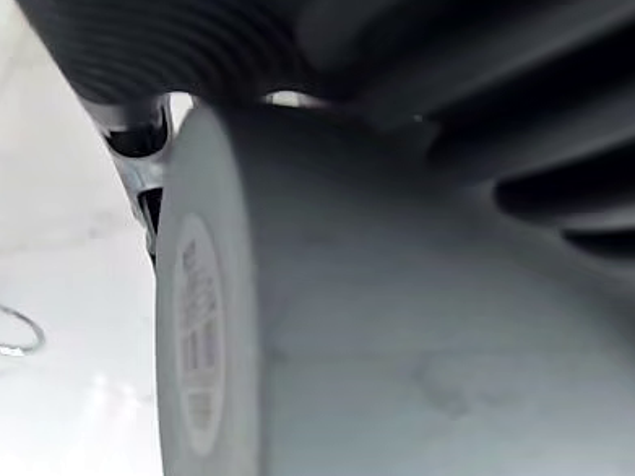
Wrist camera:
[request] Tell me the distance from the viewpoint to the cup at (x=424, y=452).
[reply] 2.4in
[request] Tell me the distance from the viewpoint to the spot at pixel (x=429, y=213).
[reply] 2.8in
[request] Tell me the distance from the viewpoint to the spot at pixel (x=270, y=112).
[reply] 2.9in
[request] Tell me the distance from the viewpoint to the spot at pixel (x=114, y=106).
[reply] 3.3in
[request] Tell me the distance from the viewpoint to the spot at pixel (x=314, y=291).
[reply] 2.4in
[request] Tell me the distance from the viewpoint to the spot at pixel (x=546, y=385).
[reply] 2.6in
